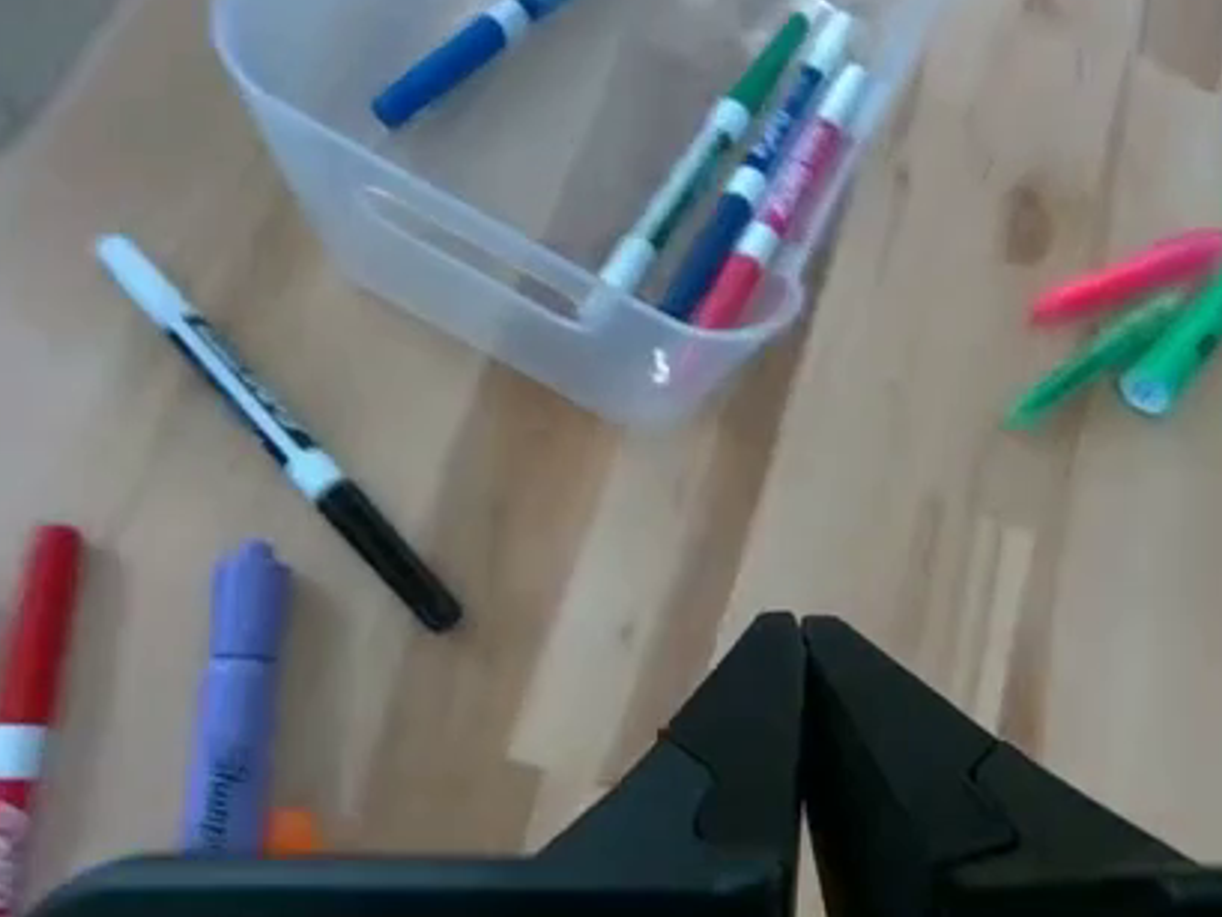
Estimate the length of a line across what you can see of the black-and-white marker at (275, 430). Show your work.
Real span ≈ 13.9 cm
Opposite edges: (101, 236), (450, 625)
Span in pixels = √((450 − 101)² + (625 − 236)²) = 523 px
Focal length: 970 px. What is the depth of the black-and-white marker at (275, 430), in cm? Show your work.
Depth = focal length × real span ÷ span in pixels = 970 × 13.9 ÷ 523 = 25.8 cm
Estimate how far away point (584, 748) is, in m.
0.253
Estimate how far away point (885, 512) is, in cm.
29.5
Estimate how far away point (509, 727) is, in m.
0.250
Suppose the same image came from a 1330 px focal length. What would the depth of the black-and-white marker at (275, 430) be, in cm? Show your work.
Depth = focal length × real span ÷ span in pixels = 1330 × 13.9 ÷ 523 = 35.3 cm
